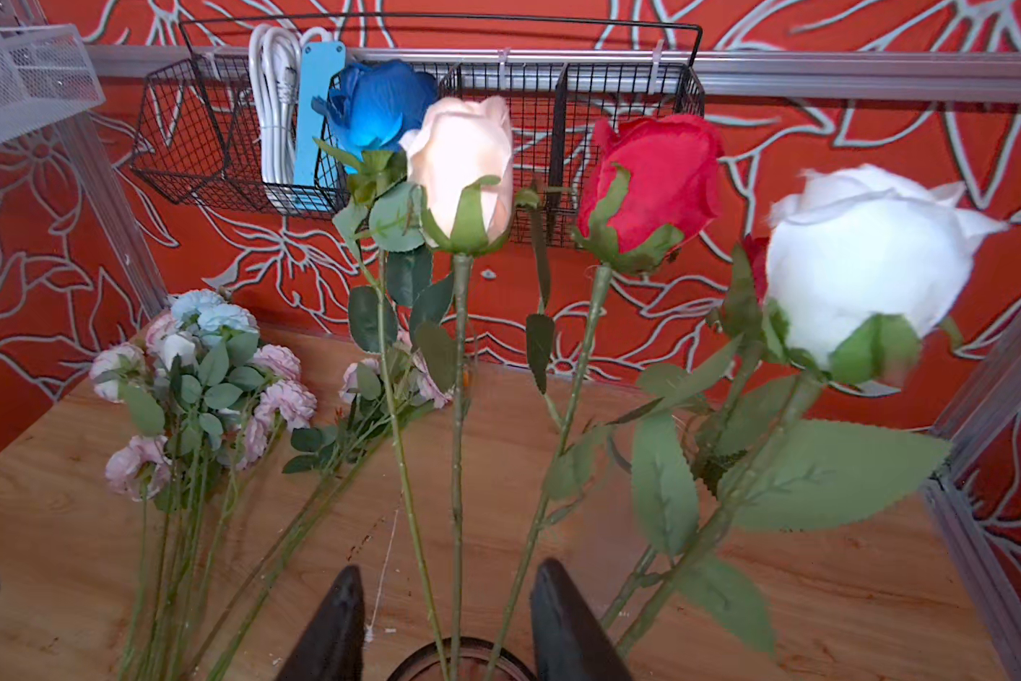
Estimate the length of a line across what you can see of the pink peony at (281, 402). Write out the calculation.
Physical span ≈ 7.1 cm
Edges: (261, 395), (313, 415)
Apparent span = √((313 - 261)² + (415 - 395)²) = 56 px
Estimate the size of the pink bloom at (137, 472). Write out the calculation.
Physical span ≈ 6.6 cm
Edges: (132, 439), (142, 498)
Apparent span = √((142 - 132)² + (498 - 439)²) = 60 px
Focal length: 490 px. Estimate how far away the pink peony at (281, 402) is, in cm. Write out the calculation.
Distance from the camera = focal length · physical span / apparent span = 490 · 7.1 / 56 = 62.1 cm
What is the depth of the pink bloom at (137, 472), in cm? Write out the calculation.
Distance from the camera = focal length · physical span / apparent span = 490 · 6.6 / 60 = 53.9 cm
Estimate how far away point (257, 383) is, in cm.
64.5
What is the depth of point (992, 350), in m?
0.530
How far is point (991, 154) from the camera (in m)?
0.439
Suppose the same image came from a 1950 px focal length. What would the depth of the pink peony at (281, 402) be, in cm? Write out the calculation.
Distance from the camera = focal length · physical span / apparent span = 1950 · 7.1 / 56 = 247.2 cm
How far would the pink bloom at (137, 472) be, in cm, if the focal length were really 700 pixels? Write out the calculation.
Distance from the camera = focal length · physical span / apparent span = 700 · 6.6 / 60 = 77.0 cm
